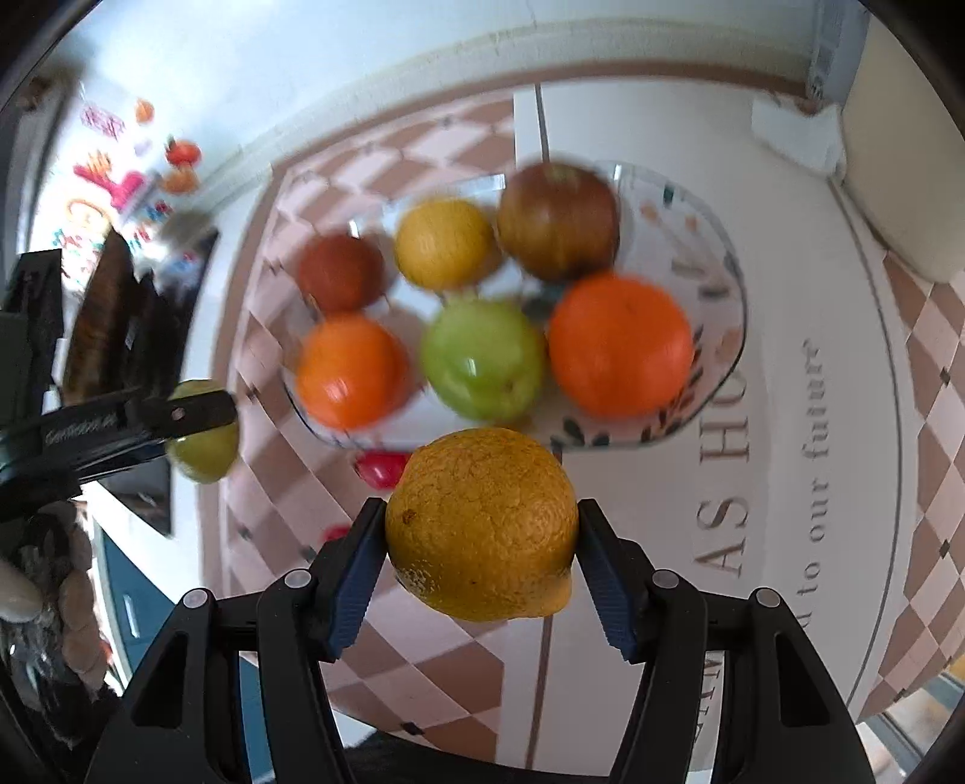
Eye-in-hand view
Input: Does the yellow citrus have a width larger than 2 cm? Answer yes or no.
Output: yes
Input: What displacement of the reddish-brown fruit located at (341, 272), in camera-frame left/right, up/down and forward/back, would make it coincide with the plate located at (720, 284)? No need to be exact.
Output: 20 cm to the right, 2 cm down, 4 cm back
Input: Judging by the photo, is the dark apple more to the left or more to the right than the plate located at (720, 284)?
Output: left
Input: which direction in depth does the yellow citrus travel to get to the small red fruit located at (378, 469): farther from the camera or closer to it?
Output: farther
Input: Would carrying the yellow citrus to the dark apple move it farther from the camera or closer to the camera?
Output: farther
Input: relative to the yellow citrus, is the plate located at (720, 284) left or right in the picture?
Output: right
Input: If you use the plate located at (720, 284) as a reference, is the small red fruit located at (378, 469) on the left or the right in the photo?
Output: left
Input: Vertically in the image, from the small red fruit located at (378, 469) to the dark apple: up or down?
Output: up
